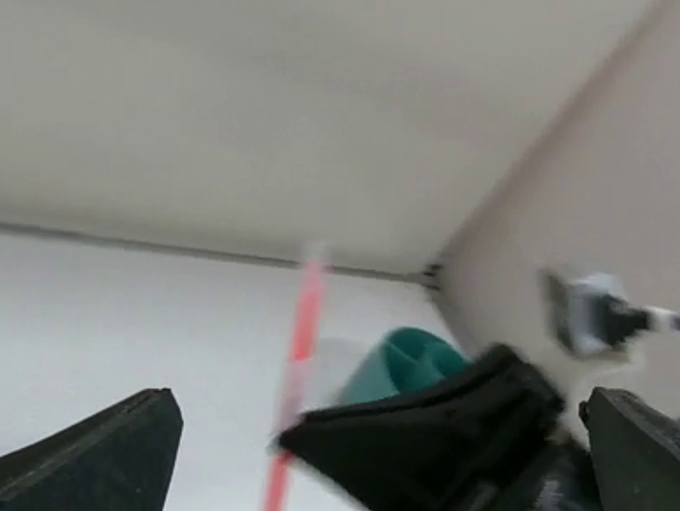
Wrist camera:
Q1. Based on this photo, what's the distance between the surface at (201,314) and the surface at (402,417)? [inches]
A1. 17.6 inches.

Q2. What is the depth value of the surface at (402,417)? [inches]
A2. 12.5 inches.

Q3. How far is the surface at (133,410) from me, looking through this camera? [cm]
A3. 13.1 centimetres.

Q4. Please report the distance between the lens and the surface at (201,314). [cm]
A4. 73.1 centimetres.

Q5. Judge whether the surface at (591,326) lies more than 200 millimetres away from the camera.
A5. Yes.

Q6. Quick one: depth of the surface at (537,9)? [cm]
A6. 75.1 centimetres.

